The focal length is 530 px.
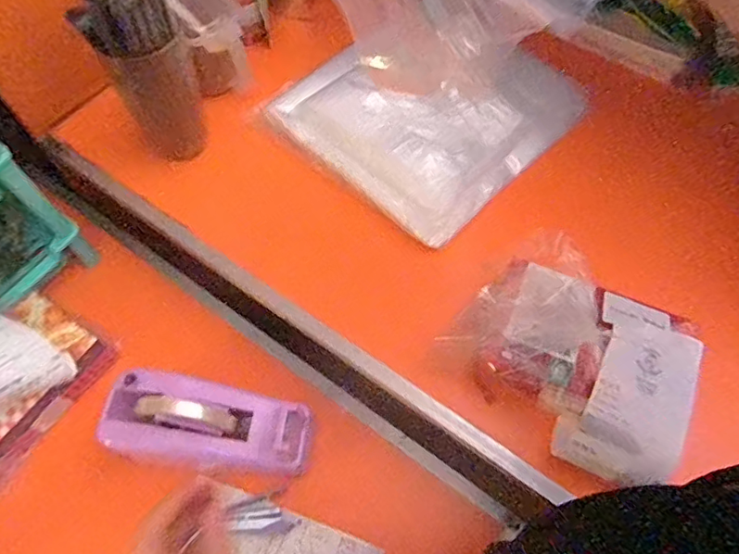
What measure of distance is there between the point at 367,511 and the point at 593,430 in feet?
0.80

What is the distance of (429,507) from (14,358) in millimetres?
429

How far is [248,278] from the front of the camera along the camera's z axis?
56.4 cm

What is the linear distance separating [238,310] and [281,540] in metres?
0.27

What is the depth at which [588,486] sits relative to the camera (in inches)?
18.00

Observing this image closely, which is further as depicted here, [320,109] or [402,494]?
[320,109]

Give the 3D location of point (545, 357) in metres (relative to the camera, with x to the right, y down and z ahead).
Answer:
(0.153, 0.070, 0.461)

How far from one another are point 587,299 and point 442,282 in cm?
16.9

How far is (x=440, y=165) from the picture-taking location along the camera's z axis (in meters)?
0.57

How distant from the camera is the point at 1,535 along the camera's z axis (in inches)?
21.17

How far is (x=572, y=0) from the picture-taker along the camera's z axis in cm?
27.4

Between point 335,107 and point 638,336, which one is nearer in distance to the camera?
point 638,336

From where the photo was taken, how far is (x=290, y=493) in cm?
54.8

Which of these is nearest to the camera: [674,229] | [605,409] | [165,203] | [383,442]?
[605,409]

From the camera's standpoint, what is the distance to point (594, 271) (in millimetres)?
553

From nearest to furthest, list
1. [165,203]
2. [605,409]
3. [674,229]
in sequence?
1. [605,409]
2. [674,229]
3. [165,203]

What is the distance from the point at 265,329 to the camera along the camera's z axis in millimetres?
659

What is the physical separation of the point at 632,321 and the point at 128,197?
54.3 cm

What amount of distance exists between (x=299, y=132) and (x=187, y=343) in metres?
0.33

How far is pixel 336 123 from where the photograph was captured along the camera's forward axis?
2.031 ft

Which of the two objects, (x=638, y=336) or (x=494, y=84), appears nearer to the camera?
(x=638, y=336)

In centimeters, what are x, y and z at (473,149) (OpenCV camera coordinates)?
(11.7, -14.4, 59.9)

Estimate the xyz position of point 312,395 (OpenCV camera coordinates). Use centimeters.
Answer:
(-6.4, 13.4, 60.2)
